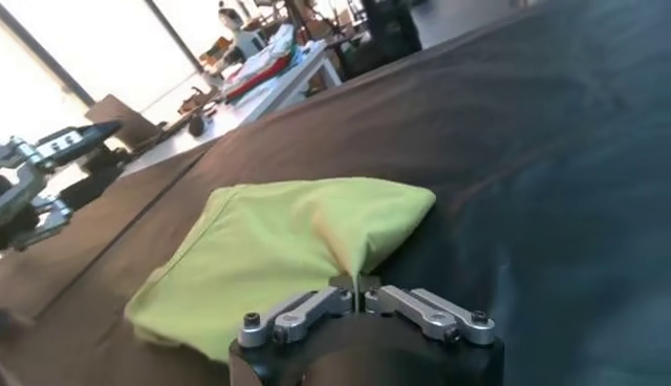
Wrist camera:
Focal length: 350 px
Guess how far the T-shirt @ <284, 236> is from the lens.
0.292 m

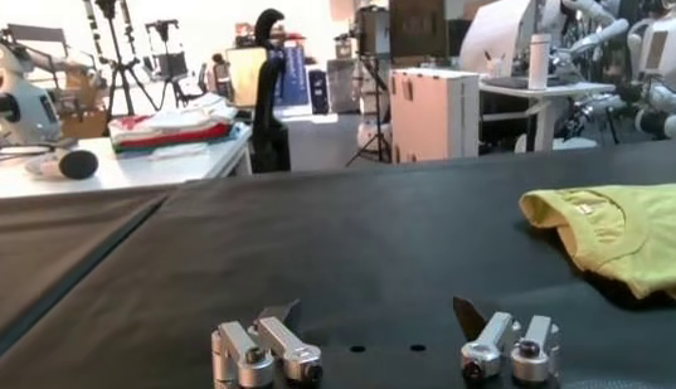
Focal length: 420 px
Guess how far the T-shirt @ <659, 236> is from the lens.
0.349 m

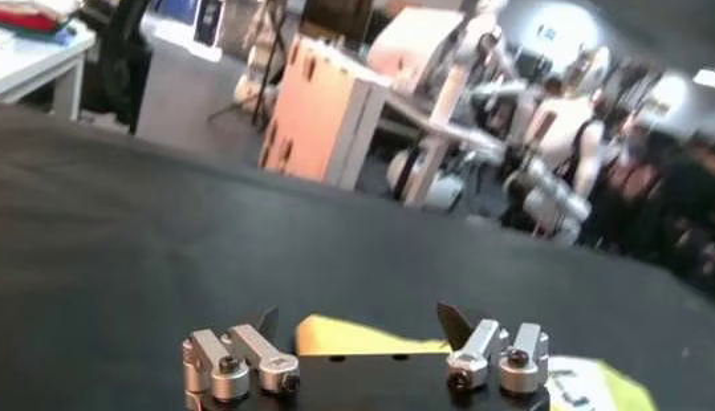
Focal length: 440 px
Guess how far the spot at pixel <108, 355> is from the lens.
0.253 m

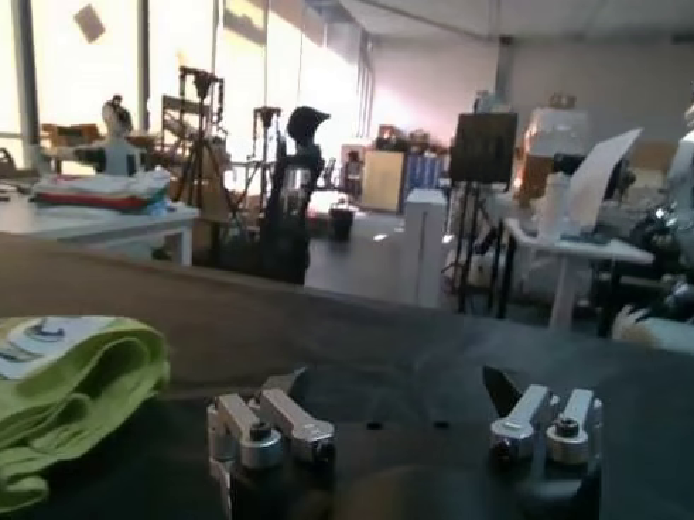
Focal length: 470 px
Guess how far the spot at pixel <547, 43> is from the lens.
6.857 m

